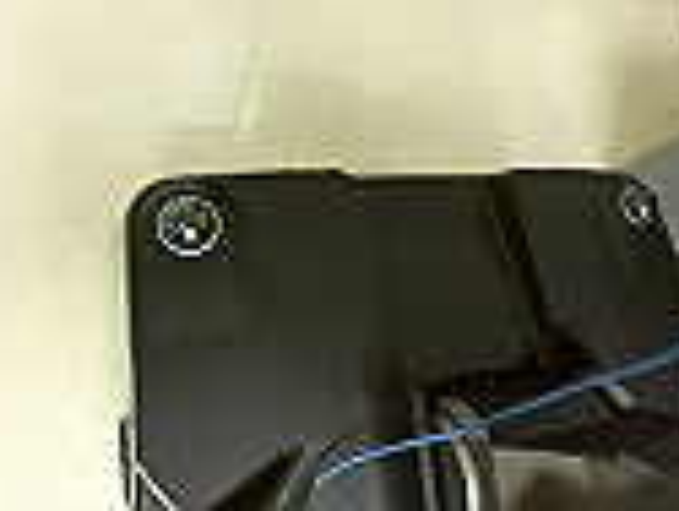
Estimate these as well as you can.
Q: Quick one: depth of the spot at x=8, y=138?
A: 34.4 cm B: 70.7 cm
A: B
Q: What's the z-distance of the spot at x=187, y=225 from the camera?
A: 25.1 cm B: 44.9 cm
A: B
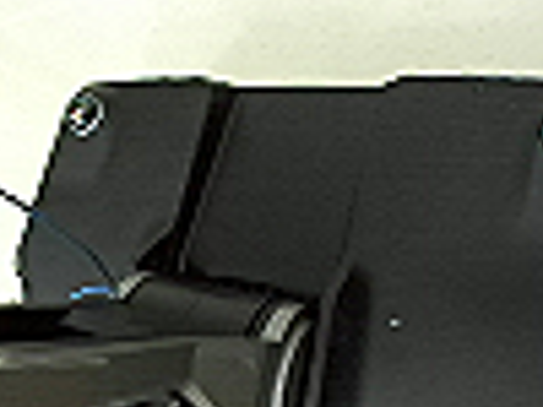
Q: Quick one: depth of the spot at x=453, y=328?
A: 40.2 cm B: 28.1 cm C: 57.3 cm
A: A
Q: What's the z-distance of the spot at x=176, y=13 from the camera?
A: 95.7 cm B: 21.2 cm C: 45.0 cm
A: A
